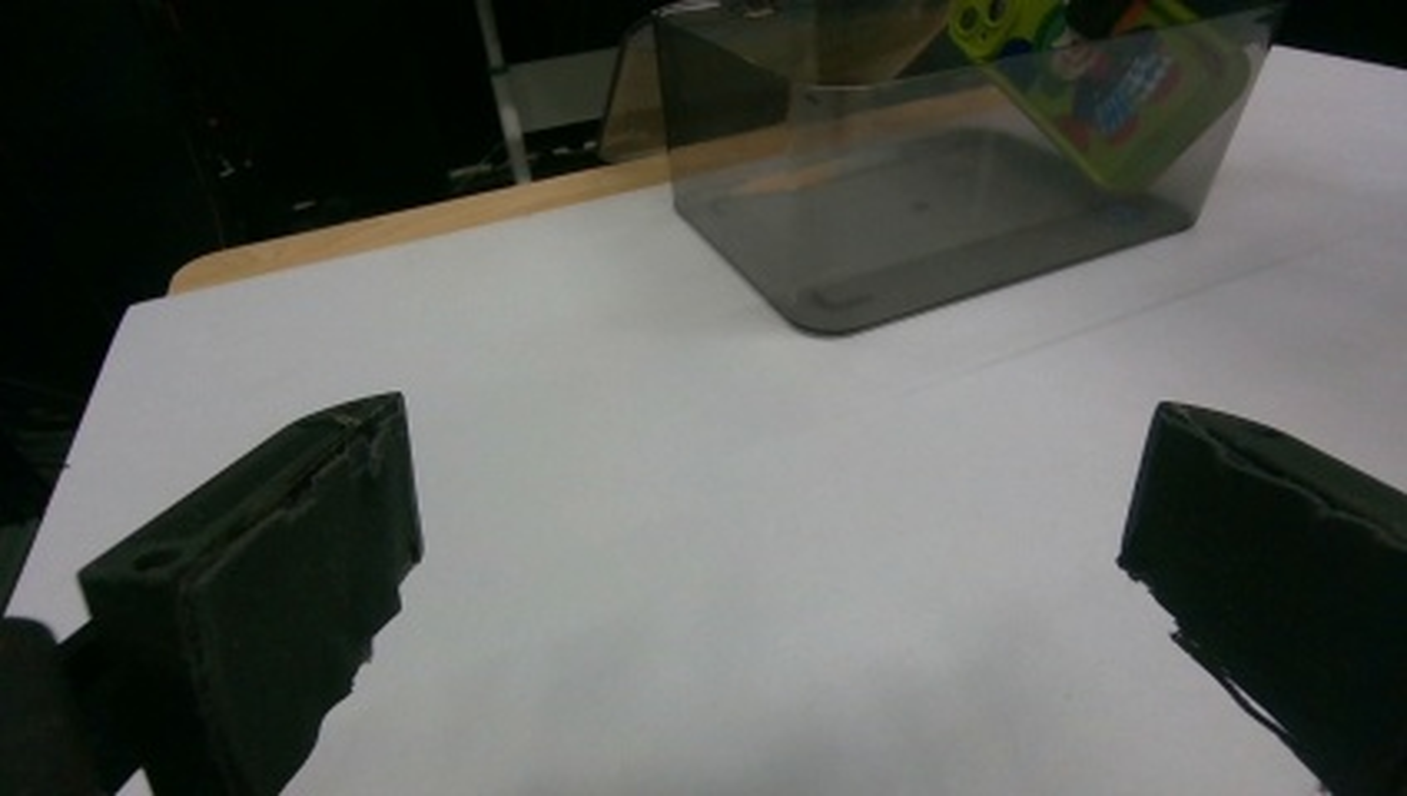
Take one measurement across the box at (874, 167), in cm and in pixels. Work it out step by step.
Physical span ≈ 25.4 cm
Endpoints: (671, 167), (1216, 167)
Span in pixels = 1216 - 671 = 545 px
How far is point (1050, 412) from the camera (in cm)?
25.3
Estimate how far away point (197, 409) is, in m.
0.285
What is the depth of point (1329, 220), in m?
0.348
